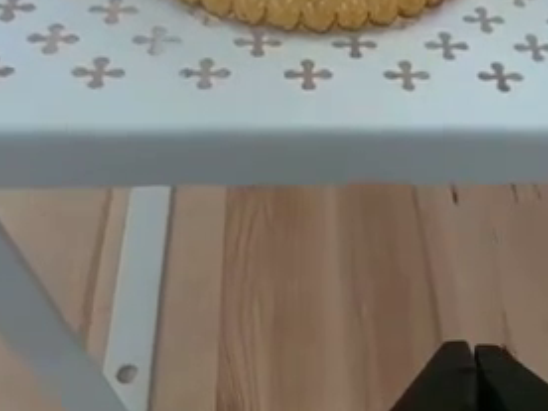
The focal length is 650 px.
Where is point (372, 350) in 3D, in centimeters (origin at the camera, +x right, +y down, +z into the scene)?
(3.4, 5.0, 21.9)

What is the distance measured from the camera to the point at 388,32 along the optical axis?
0.112 metres

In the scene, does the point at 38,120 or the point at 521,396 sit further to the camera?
the point at 38,120

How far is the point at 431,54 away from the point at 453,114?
0.014m

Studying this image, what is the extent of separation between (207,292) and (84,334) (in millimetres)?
42

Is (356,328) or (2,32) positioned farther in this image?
(356,328)

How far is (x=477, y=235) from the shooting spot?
0.805 ft

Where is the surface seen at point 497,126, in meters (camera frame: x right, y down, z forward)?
(0.035, -0.013, 0.098)

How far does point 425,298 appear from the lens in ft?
0.753

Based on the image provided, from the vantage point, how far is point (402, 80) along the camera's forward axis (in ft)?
0.344

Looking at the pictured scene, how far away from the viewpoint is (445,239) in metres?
0.245

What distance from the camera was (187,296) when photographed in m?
0.237

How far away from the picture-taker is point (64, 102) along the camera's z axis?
0.104m

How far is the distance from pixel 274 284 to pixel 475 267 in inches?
2.98

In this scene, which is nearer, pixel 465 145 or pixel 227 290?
pixel 465 145

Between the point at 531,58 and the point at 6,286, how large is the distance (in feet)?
0.346

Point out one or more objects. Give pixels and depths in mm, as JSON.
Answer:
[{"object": "white perforated shelf", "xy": [431, 118], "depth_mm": 100}]

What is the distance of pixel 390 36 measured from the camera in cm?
11.2
